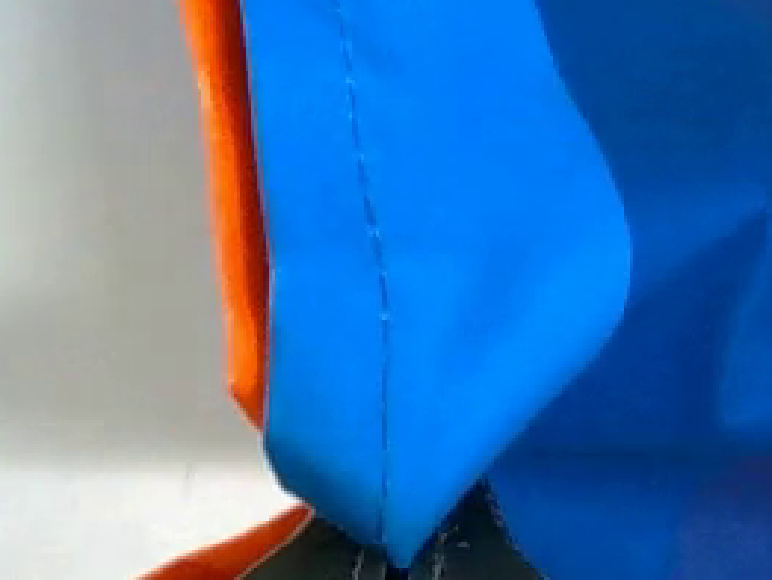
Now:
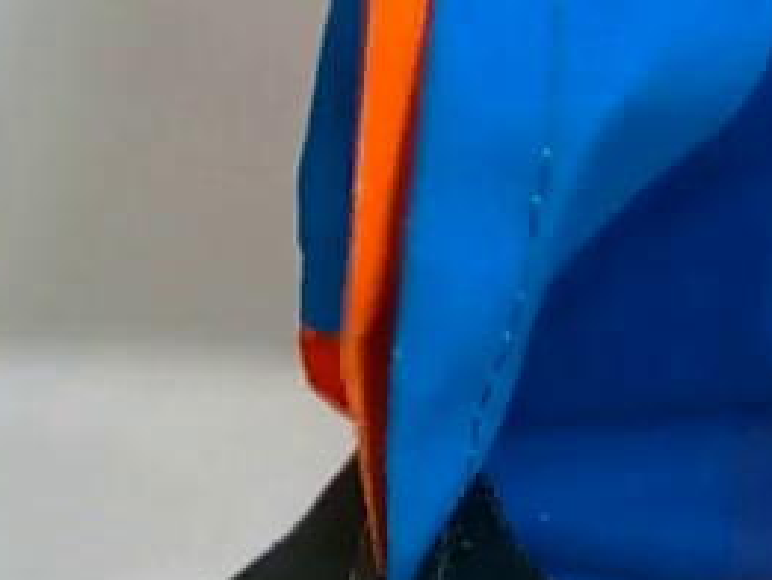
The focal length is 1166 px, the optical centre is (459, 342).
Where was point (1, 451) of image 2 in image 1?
out of view
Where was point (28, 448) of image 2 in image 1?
[3, 441]
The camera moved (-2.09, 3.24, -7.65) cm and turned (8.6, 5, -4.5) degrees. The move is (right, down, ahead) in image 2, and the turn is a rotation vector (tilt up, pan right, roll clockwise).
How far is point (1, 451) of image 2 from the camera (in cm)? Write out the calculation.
Same point in image 1: out of view, so can't triangulate
Estimated depth ≈ 40.4 cm
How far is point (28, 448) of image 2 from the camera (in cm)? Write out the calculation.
Same point in image 1: (3, 441)
Lens distortion: small
Without the rotation = (3, 441) rotated by (-8.6, -5, 4.5) degrees = (-145, 585)
Disparity in x = -145 - 28 = -173 px
Pixels from centre = -145 - 459 = -604 px
Depth = (focal length × move right - pixels from centre × move ahead) / disparity = (1166 × (-2.09) - (-604) × (-7.65)) / (-173) = (-2436.94 - 4620.6) / (-173) = -7057.54 / (-173) = 40.8 cm
